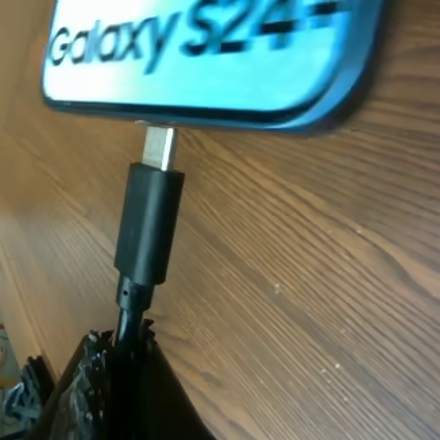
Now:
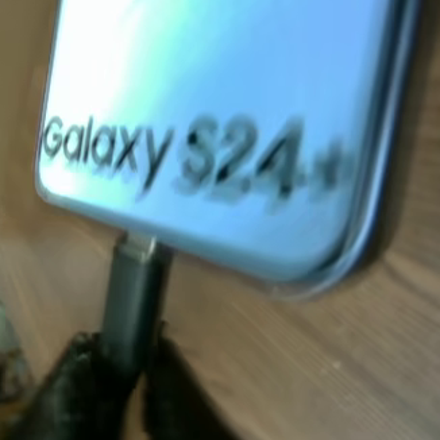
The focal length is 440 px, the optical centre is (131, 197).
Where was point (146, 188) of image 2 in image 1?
moved
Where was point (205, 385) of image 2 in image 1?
[196, 375]
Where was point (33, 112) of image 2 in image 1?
[30, 85]
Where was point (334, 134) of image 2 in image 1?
moved
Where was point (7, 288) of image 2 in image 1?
out of view
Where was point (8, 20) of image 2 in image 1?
out of view
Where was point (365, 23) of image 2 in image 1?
out of view
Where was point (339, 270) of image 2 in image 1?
on the gripper
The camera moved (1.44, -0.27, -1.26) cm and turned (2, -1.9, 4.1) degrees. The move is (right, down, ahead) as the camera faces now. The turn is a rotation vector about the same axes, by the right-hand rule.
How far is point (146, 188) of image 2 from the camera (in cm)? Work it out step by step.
Same point in image 1: it moved, so can't triangulate
Estimated depth ≈ 6.8 cm
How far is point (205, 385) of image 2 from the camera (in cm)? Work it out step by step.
Same point in image 1: (196, 375)
Lens distortion: small
Without the rotation = (196, 375) rotated by (-2, 1.9, -4.1) degrees = (225, 388)
Disparity in x = 225 − 205 = 20 px
Pixels from centre = 225 − 131 = 94 px
Depth = (focal length × move right − pixels from centre × move ahead) ÷ disparity = (440 × 1.44 − 94 × (-1.26)) ÷ 20 = (633.6 − (-118.44)) ÷ 20 = 752.04 ÷ 20 = 37.6 cm
